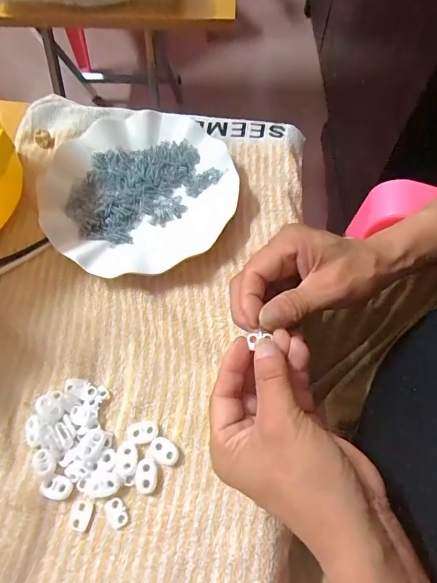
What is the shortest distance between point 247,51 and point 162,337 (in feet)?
3.438

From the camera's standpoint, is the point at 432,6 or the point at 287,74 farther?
the point at 287,74

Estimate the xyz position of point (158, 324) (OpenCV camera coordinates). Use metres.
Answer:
(-0.051, 0.028, 0.322)

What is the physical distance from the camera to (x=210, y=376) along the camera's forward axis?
1.002 ft

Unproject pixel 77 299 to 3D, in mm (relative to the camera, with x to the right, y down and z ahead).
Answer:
(-124, 7, 336)

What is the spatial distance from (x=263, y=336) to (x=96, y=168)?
0.245 m

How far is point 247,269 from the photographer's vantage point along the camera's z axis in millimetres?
278

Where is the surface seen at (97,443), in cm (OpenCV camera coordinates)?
(-8.9, 11.1, 27.9)

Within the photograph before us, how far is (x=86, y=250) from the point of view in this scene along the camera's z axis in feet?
1.100

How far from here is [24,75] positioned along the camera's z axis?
117.7cm

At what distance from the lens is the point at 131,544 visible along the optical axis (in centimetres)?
26.1

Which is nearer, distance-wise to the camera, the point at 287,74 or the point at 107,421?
the point at 107,421

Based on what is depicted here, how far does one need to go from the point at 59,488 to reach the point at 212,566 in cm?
11.9

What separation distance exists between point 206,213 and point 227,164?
0.054 metres

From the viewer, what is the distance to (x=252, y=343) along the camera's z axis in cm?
26.7

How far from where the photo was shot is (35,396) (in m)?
0.300

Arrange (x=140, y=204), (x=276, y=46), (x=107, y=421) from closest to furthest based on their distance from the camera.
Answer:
(x=107, y=421)
(x=140, y=204)
(x=276, y=46)

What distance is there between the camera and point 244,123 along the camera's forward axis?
16.55 inches

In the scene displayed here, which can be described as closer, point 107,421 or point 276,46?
point 107,421

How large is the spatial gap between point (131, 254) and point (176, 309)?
6.6cm

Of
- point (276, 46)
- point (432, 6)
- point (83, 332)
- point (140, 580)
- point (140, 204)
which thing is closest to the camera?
point (140, 580)

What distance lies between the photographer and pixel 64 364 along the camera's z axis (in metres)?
0.312

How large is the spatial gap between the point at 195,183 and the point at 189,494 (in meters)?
0.273
